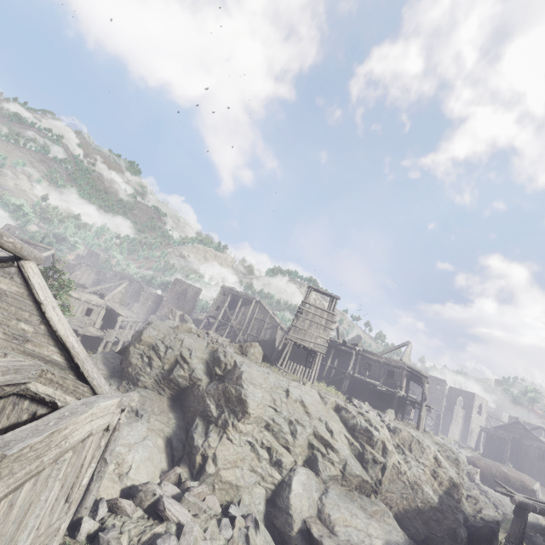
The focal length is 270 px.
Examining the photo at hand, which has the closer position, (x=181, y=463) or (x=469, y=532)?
(x=181, y=463)

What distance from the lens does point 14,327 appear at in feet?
25.9

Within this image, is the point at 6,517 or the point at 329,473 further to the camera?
the point at 329,473

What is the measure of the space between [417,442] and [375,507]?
5.43 meters

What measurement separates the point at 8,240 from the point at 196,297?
5063cm

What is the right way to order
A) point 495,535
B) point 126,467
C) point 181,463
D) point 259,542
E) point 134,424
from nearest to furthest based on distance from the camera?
point 259,542, point 126,467, point 181,463, point 134,424, point 495,535

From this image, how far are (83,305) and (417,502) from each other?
3343cm

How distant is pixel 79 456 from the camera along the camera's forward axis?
22.1ft

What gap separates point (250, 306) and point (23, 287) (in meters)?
37.1

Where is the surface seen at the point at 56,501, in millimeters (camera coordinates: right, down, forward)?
(-4930, 5221, 6223)

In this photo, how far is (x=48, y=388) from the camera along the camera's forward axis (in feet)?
24.7

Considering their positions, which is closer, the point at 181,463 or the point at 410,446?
the point at 181,463

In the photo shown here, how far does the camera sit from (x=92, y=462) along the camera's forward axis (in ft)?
25.1

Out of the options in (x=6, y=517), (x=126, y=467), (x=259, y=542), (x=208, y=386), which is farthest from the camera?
(x=208, y=386)

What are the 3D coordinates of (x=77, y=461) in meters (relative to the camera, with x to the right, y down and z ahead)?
(-4.79, 4.64, 6.68)

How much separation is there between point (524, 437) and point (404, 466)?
46.3 m

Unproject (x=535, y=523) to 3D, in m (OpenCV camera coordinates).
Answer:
(25.73, 24.56, 26.69)

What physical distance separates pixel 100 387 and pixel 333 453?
13000 millimetres

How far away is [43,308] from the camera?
8.06 meters

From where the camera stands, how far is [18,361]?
719 centimetres

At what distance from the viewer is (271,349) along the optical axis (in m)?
43.2

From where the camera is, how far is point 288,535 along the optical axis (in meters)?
11.5

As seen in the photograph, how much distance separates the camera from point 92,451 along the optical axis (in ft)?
23.8
